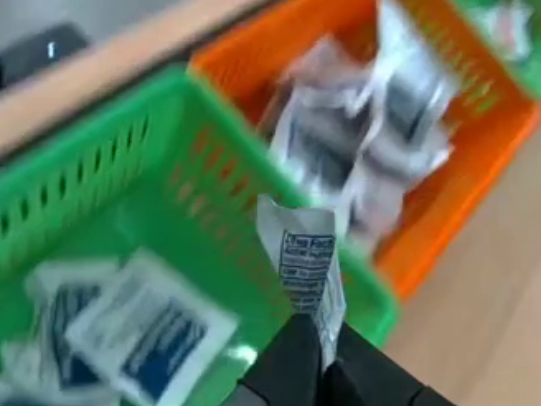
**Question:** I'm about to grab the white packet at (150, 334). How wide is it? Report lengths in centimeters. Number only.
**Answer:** 4.5

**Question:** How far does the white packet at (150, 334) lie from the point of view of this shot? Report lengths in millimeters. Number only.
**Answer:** 191

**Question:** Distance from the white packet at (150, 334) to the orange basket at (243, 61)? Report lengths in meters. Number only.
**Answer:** 0.110

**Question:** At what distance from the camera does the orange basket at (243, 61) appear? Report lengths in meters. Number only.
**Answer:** 0.209

